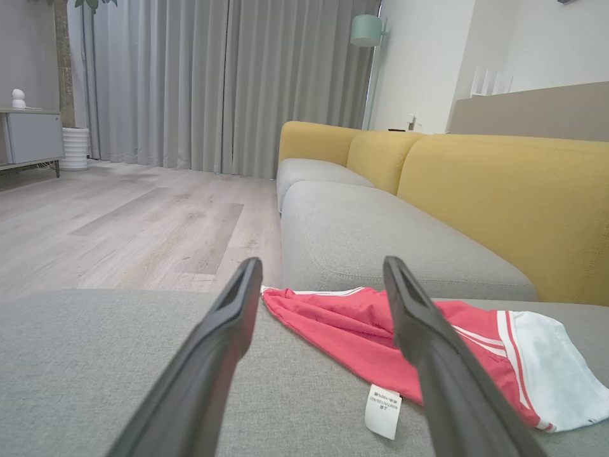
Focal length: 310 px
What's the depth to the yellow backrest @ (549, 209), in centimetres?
73.4 cm
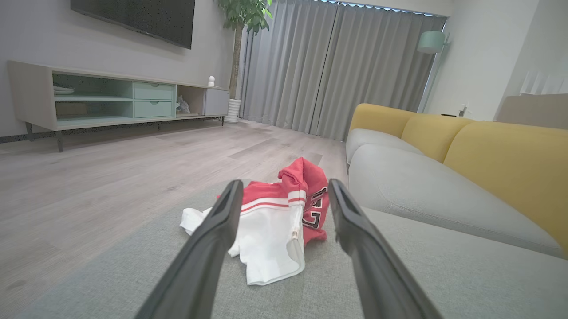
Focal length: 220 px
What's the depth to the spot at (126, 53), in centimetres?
179.8 cm
